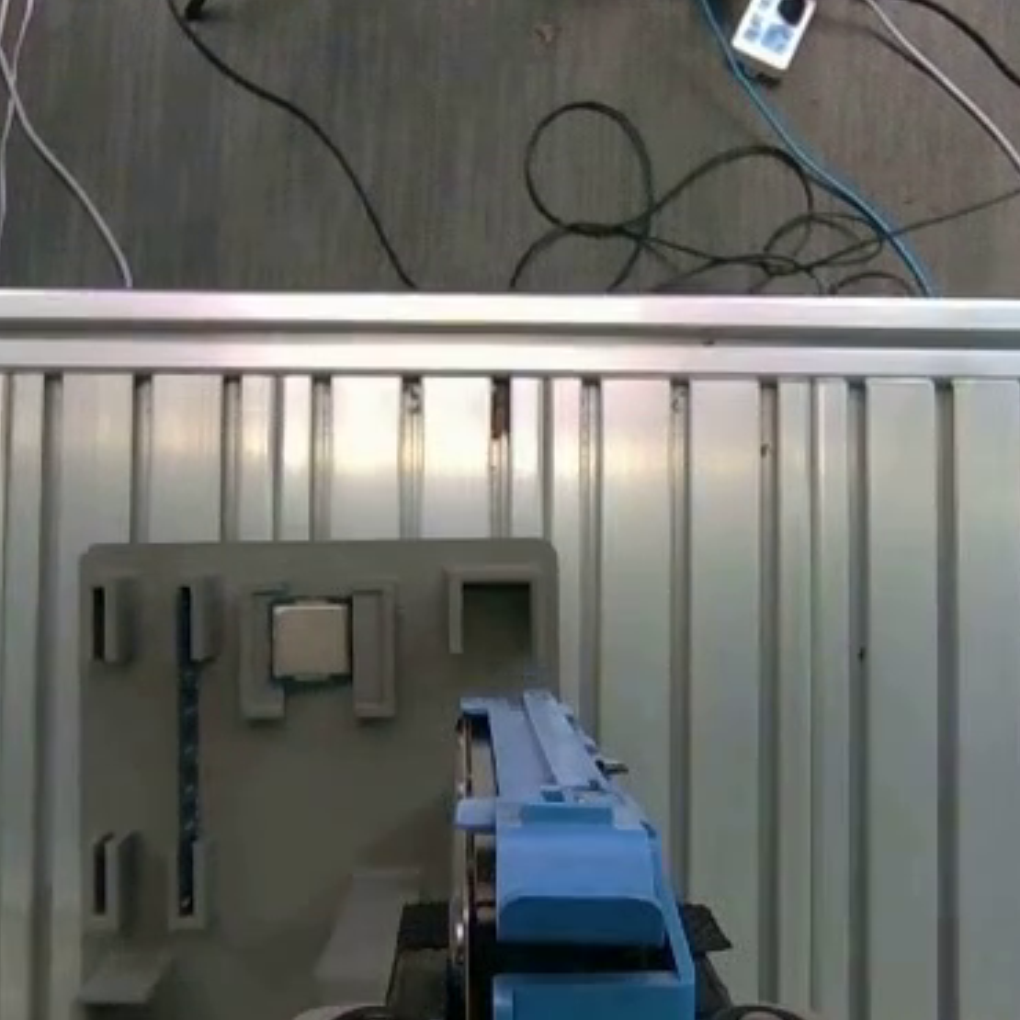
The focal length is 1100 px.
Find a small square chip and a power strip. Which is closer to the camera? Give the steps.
Small square chip: at (312, 638), depth ≈ 46.4 cm
Power strip: at (795, 1), depth ≈ 133.9 cm
Comparison: 46.4 < 133.9
Answer: small square chip
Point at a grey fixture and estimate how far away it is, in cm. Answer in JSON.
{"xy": [318, 822], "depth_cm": 47.0}
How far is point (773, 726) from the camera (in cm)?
48.5
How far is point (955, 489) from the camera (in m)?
0.490
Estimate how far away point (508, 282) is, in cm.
134.5
